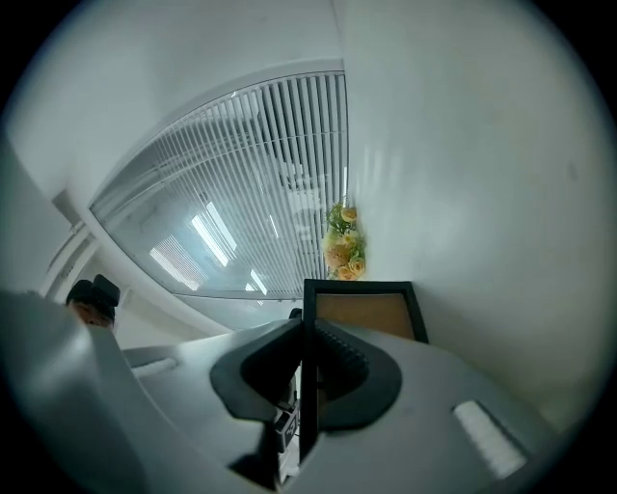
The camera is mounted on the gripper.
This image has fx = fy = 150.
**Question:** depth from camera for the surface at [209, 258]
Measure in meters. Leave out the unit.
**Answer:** 0.750

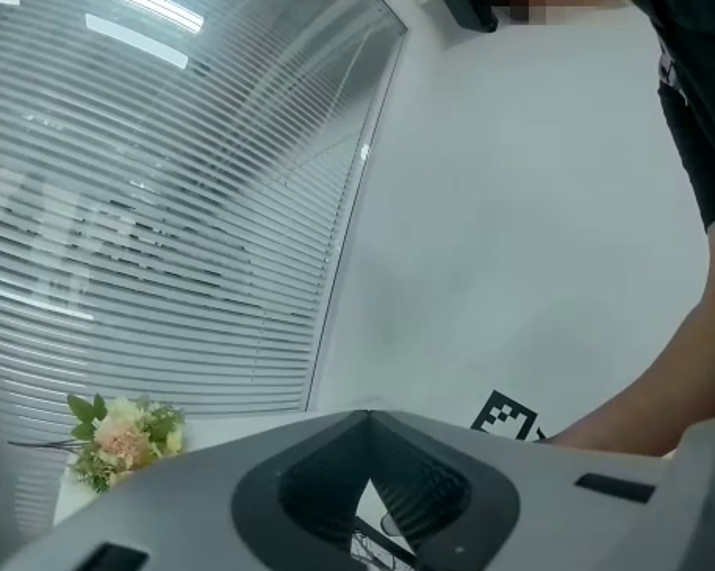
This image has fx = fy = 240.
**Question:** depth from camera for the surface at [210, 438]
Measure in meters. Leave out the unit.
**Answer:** 0.356

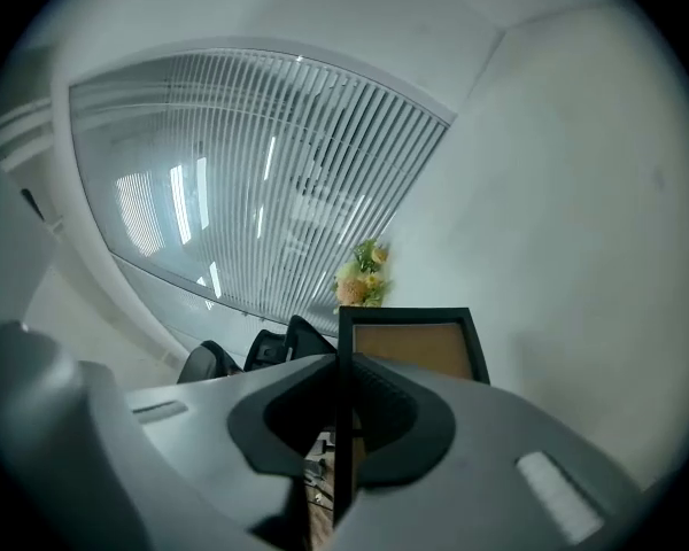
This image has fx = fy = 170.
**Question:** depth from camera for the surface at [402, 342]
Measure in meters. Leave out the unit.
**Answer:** 0.118

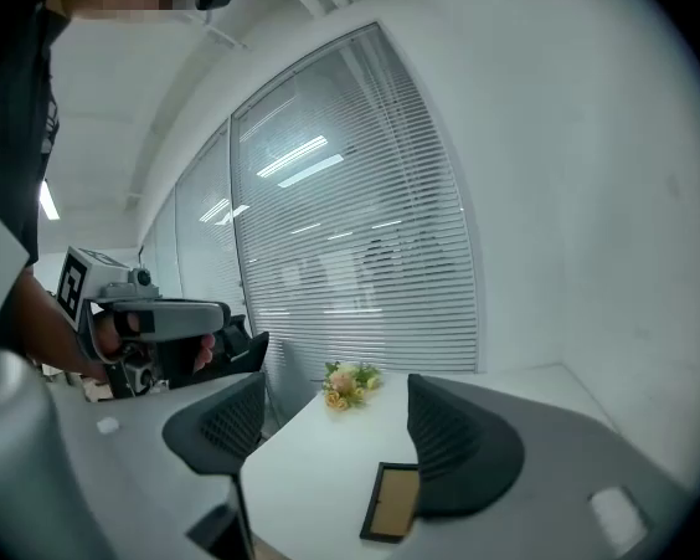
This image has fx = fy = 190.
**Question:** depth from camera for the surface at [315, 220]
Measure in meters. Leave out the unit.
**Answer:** 0.783

